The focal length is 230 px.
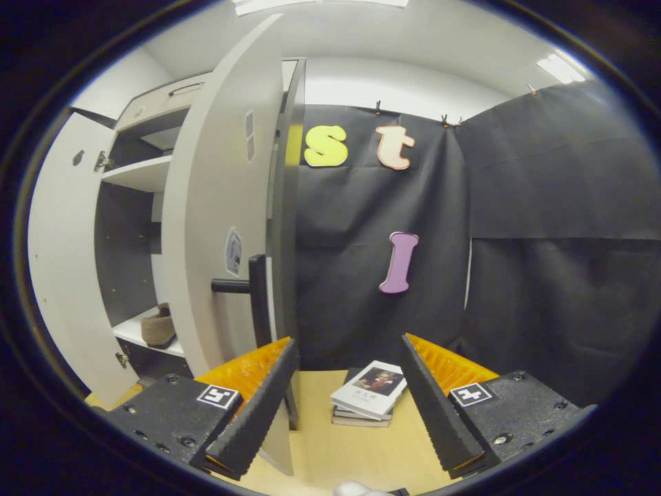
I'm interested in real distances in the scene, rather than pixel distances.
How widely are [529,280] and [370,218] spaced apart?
73.2 cm

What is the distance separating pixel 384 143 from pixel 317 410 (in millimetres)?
1269

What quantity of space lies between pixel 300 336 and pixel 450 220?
89.7 centimetres

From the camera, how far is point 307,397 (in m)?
0.596

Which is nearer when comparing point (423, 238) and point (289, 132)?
point (289, 132)

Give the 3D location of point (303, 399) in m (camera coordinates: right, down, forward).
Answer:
(-0.101, 0.588, 0.584)

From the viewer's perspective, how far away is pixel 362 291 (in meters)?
0.899

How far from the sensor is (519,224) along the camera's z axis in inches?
24.18

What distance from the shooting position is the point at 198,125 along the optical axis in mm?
86

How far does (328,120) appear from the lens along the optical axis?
895mm

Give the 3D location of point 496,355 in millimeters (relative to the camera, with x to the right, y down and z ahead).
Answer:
(723, 535, 649)

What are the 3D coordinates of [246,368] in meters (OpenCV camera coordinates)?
(-0.047, 0.074, 0.098)

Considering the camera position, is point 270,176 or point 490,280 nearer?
point 270,176

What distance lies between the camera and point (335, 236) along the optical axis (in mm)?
893

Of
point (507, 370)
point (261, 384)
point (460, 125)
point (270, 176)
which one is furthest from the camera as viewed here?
point (460, 125)

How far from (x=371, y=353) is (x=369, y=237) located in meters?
0.601

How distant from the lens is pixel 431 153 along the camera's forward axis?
0.929 metres

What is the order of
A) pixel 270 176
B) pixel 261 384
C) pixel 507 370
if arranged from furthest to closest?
pixel 507 370 > pixel 270 176 > pixel 261 384

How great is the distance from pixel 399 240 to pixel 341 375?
692 mm

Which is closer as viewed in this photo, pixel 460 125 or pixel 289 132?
pixel 289 132

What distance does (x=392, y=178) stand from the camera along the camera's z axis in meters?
0.928

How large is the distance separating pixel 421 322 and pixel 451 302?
0.185 meters

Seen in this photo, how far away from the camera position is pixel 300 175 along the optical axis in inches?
34.54
